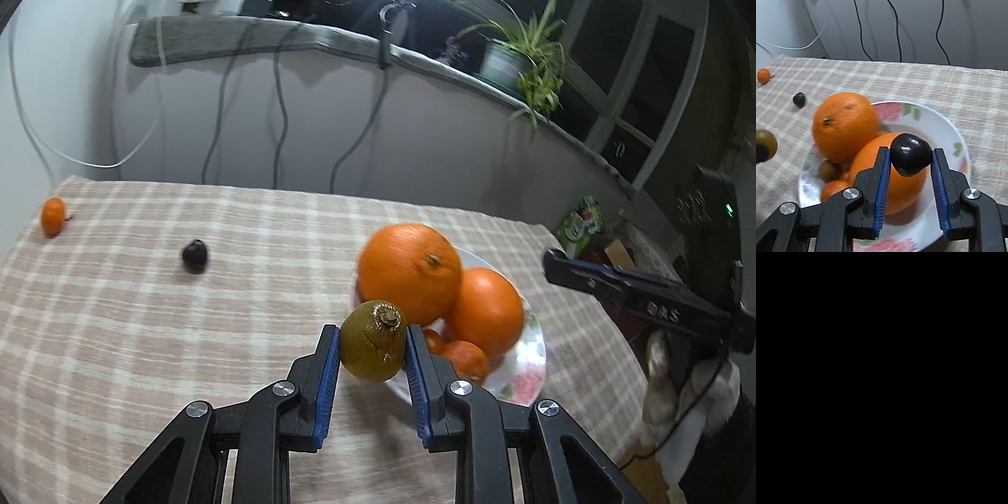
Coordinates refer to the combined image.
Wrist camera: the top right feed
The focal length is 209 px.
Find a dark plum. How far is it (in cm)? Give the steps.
Location: (910, 154)
Endpoints: (896, 136), (921, 170)
Apparent size = sqrt((921 - 896)**2 + (170 - 136)**2) = 42 px
True size ~ 2.4 cm
Distance = focal length * true size / apparent size = 209 * 2.4 / 42 = 11.9 cm
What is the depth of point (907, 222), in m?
0.17
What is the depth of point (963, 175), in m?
0.09
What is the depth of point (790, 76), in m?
0.41
